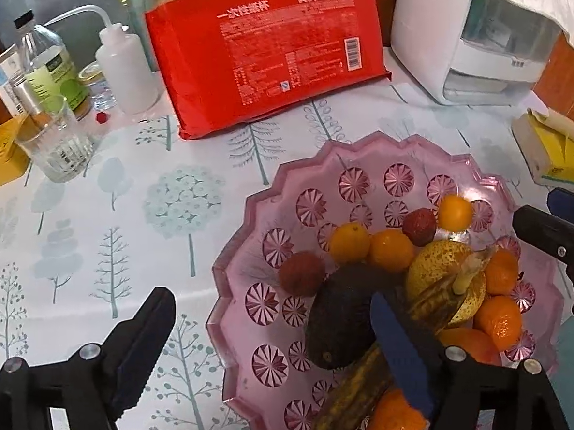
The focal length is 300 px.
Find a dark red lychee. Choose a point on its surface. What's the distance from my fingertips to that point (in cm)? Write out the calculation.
Where the fingertips would meet: at (268, 291), depth ≈ 13.1 cm
Dark red lychee: at (303, 274), depth ≈ 20.5 cm
Ahead = object depth − fingertip depth = 20.5 − 13.1 = 7.4 cm
Right of the fingertips ≈ 2.4 cm
Down from the fingertips ≈ 0.7 cm
Total distance = √(ahead² + right² + down²) = √(7.4² + 2.4² + 0.7²) = 7.8 cm
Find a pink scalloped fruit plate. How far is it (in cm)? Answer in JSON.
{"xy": [374, 165], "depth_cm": 24.0}
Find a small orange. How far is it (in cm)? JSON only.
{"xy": [456, 213], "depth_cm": 21.1}
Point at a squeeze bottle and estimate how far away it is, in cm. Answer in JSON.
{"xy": [127, 71], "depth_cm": 31.7}
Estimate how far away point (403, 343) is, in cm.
8.1
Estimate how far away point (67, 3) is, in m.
0.301
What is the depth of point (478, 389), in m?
0.052
